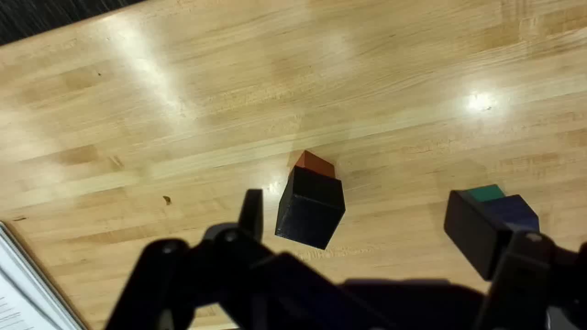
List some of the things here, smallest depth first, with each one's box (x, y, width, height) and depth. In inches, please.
- black cube: [275, 166, 70, 83], 15.3 in
- dark blue block: [482, 195, 57, 36], 16.8 in
- orange block: [295, 151, 41, 27], 18.3 in

